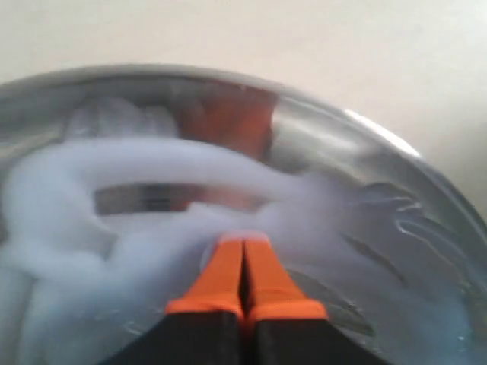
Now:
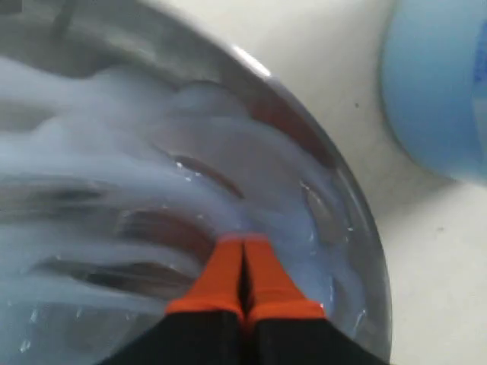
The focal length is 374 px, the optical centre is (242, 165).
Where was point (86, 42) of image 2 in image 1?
[300, 148]
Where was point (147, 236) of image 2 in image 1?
hidden
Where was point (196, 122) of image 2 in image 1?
[370, 214]
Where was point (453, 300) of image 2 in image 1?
out of view
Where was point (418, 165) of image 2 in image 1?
out of view
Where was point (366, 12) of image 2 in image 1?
out of view
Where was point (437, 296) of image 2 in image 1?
out of view
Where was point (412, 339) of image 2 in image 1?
out of view
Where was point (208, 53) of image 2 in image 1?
[389, 160]
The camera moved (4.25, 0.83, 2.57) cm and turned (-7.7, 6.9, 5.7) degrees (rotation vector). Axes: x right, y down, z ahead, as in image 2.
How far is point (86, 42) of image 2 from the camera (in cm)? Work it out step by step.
Match in image 1: (300, 148)
Lens distortion: small
Without the rotation = (300, 148) rotated by (7.7, -6.9, -5.7) degrees = (251, 94)
Disparity in x = 251 - 86 = 165 px
Pixels from centre = 251 - 242 = 9 px
Depth = (focal length × move right - pixels from centre × move ahead) / disparity = (374 × 4.25 - 9 × 2.57) / 165 = (1589.5 - 23.13) / 165 = 1566.37 / 165 = 9.5 cm
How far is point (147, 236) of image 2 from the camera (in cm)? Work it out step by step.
Match in image 1: hidden, so can't triangulate
Depth ≈ 11.5 cm
